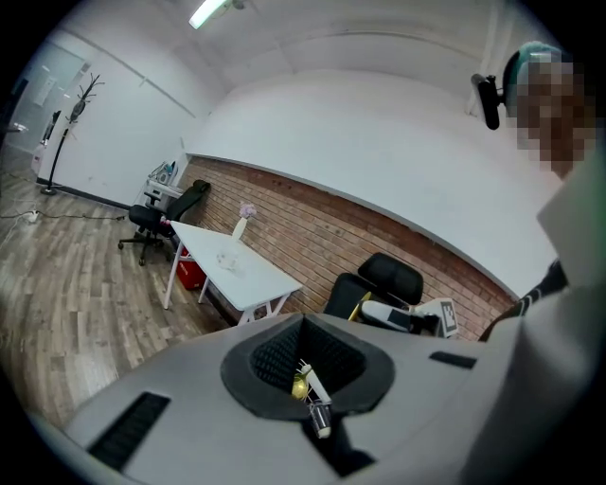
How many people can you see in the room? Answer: You can see one person.
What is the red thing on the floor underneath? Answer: The white table
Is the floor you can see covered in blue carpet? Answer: No, it's grey-brown wood-look flooring.
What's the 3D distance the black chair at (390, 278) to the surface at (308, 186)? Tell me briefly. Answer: Looks like 0.911 metres.
